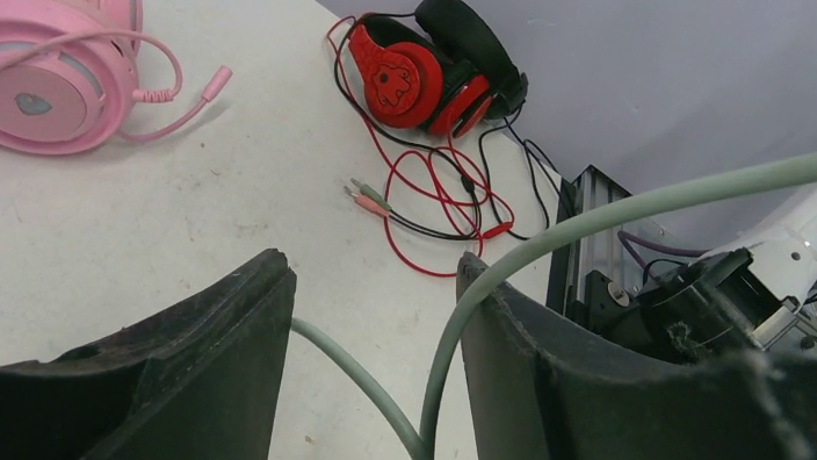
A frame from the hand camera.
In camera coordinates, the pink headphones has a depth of 0.270 meters.
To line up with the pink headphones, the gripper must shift left.
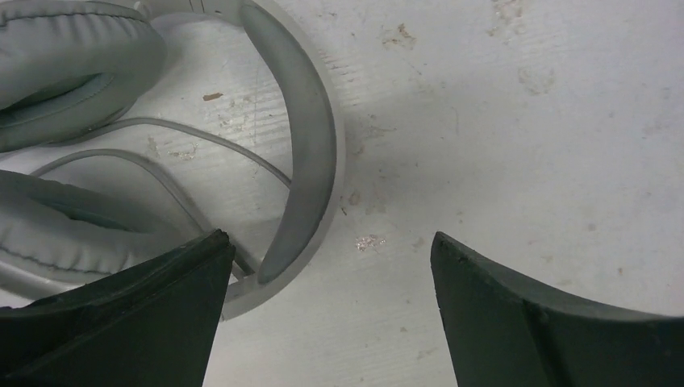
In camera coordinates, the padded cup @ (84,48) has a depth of 0.145 meters.
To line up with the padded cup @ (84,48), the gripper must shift left.
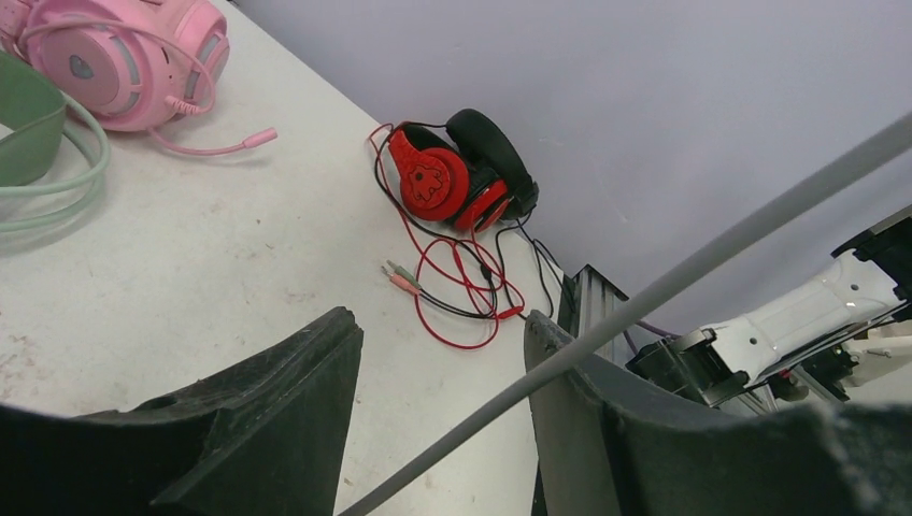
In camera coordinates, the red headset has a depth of 0.542 meters.
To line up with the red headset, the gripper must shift right.
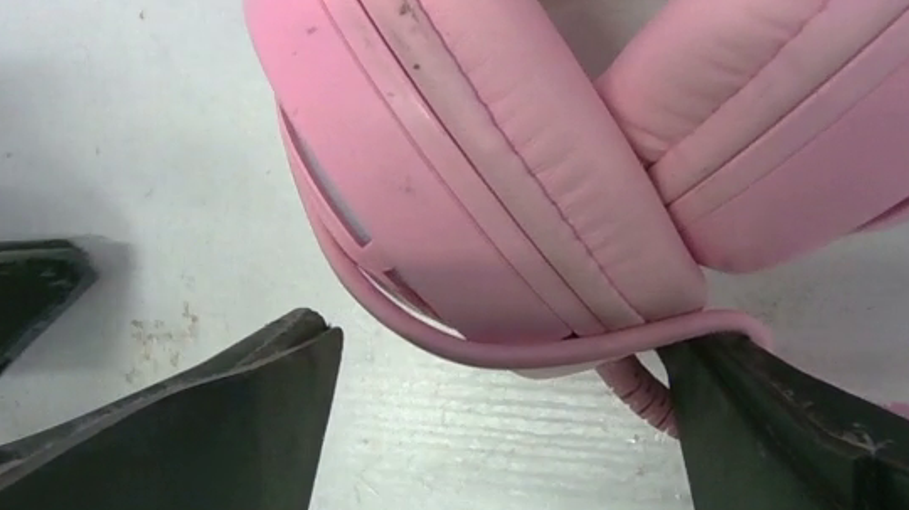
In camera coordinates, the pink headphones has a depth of 0.088 meters.
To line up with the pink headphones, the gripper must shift right.
